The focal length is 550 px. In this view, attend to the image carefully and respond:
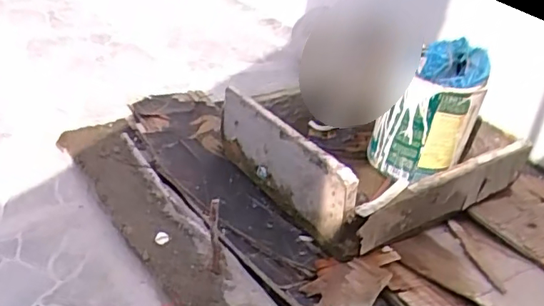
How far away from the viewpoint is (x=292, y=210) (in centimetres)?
93.6

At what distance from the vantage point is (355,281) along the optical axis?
32.08 inches

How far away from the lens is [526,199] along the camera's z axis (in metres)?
1.048

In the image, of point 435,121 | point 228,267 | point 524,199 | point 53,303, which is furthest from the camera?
point 524,199

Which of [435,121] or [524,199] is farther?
[524,199]

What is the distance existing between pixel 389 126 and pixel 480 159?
0.173 meters

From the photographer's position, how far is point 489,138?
43.22 inches

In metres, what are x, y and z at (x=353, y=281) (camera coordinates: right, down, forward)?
(0.119, 0.188, 0.816)

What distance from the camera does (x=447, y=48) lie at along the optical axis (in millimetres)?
899

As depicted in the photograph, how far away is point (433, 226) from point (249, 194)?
33.0 cm

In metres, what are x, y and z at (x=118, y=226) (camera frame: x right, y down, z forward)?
(-0.240, 0.115, 0.865)

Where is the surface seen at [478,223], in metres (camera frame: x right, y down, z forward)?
(0.370, 0.126, 0.993)

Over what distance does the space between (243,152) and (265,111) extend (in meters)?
0.110

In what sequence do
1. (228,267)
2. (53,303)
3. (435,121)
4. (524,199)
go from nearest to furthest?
(53,303) → (228,267) → (435,121) → (524,199)

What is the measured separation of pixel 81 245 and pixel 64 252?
2.6 cm

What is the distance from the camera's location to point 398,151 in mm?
972

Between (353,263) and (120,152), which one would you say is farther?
(120,152)

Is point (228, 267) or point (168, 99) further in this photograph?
point (168, 99)

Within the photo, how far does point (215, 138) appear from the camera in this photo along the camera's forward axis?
1097mm

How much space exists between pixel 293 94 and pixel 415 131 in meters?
0.282

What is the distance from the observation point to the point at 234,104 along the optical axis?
1006 millimetres

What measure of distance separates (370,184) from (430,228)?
5.10 inches

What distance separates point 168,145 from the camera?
1.035 metres
